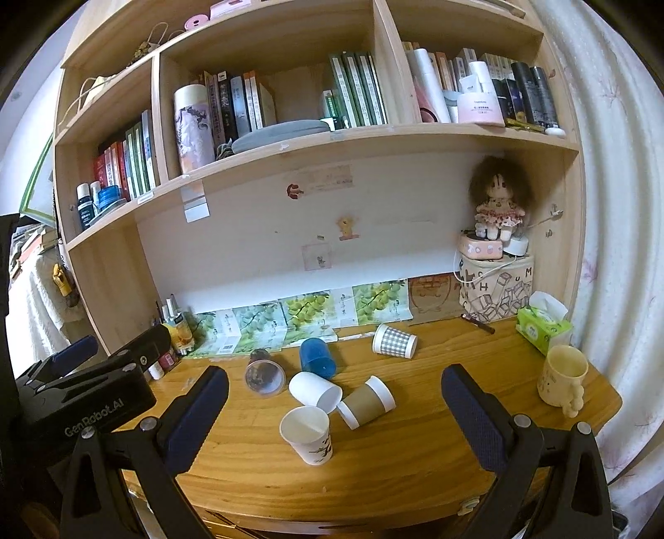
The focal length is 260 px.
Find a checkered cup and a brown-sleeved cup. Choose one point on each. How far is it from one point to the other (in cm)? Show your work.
Checkered cup: pixel (394, 341), depth: about 53.6 cm
Brown-sleeved cup: pixel (367, 401), depth: about 39.0 cm
Difference in the image plane: about 10.4 cm
Depth difference = 53.6 - 39.0 = 14.6 cm
Distance = sqrt(difference in the image plane^2 + depth difference^2) = sqrt(10.4^2 + 14.6^2) = 17.9 cm
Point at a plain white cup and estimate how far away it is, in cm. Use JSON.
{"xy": [313, 392], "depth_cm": 43.4}
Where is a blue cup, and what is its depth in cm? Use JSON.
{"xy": [318, 359], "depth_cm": 51.5}
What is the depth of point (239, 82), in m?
0.364
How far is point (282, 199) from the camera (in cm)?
62.1
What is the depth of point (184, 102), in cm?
28.3
